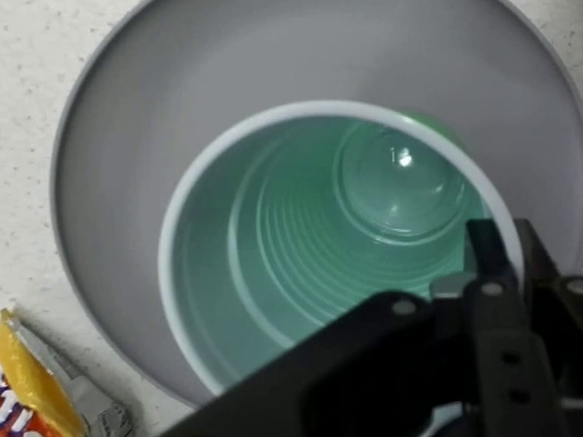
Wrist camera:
Give me the depth of the spot at pixel (579,157).
roughly 294 mm

What is the distance between the camera and the plate at (243,39)?
roughly 288 mm

When you look at this photo, can you tell me which of the two, the tilted green cup at (325,235) or the spot at pixel (52,411), is positioned farther away from the camera that took it?
the spot at pixel (52,411)

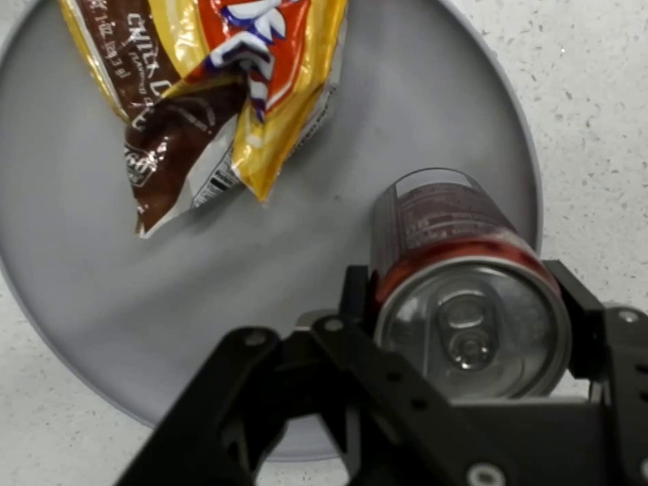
Give me the depth of the spot at pixel (289,311).
roughly 261 mm

What is the distance between the camera and the spot at pixel (182,321)?
roughly 275 mm

When you look at this photo, can you tell me which of the two, the spot at pixel (11,443) or the spot at pixel (262,294), is positioned farther away from the camera that took it?
the spot at pixel (11,443)

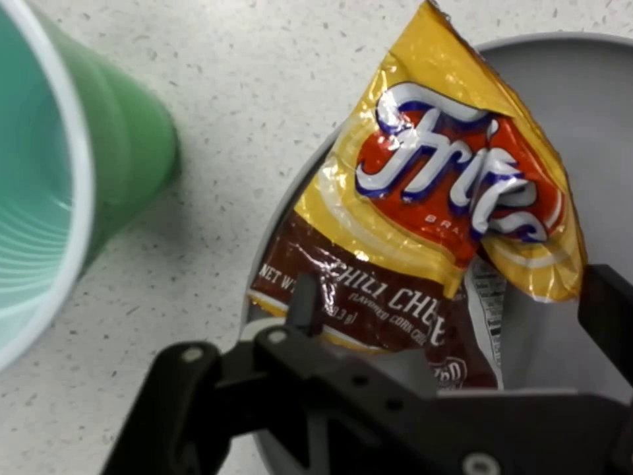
Give me the depth of the spot at pixel (35,289).
roughly 134 mm

What is the distance between the camera and the spot at pixel (601,84)?
roughly 189 mm

When you look at this photo, can you tell me which of the two, the spot at pixel (514,153) or the spot at pixel (310,341), is positioned farther away from the camera that took it?
the spot at pixel (514,153)

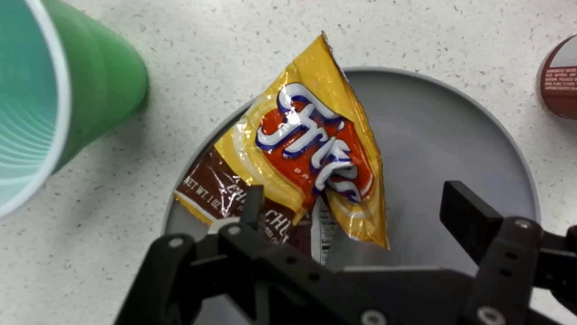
Give me the depth of the round grey plate at (442,136).
roughly 223 mm

What is the distance between the camera and the spot at pixel (301,124)?
roughly 189 mm

When you look at this photo, can you tell me which of the two, the spot at pixel (450,25) or the spot at pixel (558,189), is positioned farther away from the camera that took it?
the spot at pixel (558,189)

